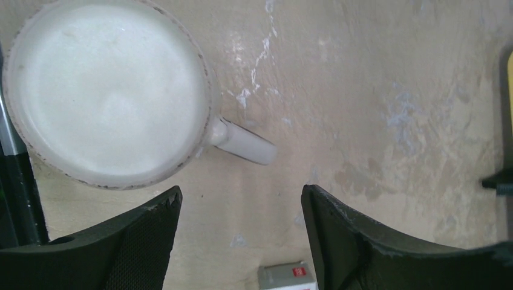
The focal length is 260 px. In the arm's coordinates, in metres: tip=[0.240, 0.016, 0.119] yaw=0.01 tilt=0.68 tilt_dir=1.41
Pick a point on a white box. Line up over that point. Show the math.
White box: pixel (289, 276)
Spot straight below the gripper: (236, 155)
Error right in the picture ≈ 0.051 m
Error up in the picture ≈ -0.121 m
Picture right, in the arm's axes = (cos(yaw), sin(yaw)) = (cos(0.01), sin(0.01)) = (1.000, 0.010)
Picture up, in the arm's axes = (-sin(yaw), cos(yaw)) = (-0.010, 1.000)
Move = error right · picture right + error up · picture up = 0.051 · (1.000, 0.010) + (-0.121) · (-0.010, 1.000) = (0.052, -0.120) m
New position = tip + move = (0.240, 0.016) + (0.052, -0.120) = (0.292, -0.104) m
Distance to move = √(0.052² + (-0.120)²) = 0.131 m
Lined up before moving (within 0.02 m)? 0.131 ≥ 0.02, so no
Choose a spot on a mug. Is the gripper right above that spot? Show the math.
Mug: pixel (112, 92)
Spot straight below the gripper: (236, 155)
Error right in the picture ≈ -0.066 m
Error up in the picture ≈ 0.055 m
Picture right, in the arm's axes = (cos(yaw), sin(yaw)) = (cos(0.01), sin(0.01)) = (1.000, 0.010)
Picture up, in the arm's axes = (-sin(yaw), cos(yaw)) = (-0.010, 1.000)
Move = error right · picture right + error up · picture up = -0.066 · (1.000, 0.010) + 0.055 · (-0.010, 1.000) = (-0.067, 0.054) m
New position = tip + move = (0.240, 0.016) + (-0.067, 0.054) = (0.173, 0.070) m
Distance to move = √((-0.067)² + 0.054²) = 0.086 m
Lined up (within 0.02 m)? 0.086 ≥ 0.02, so no
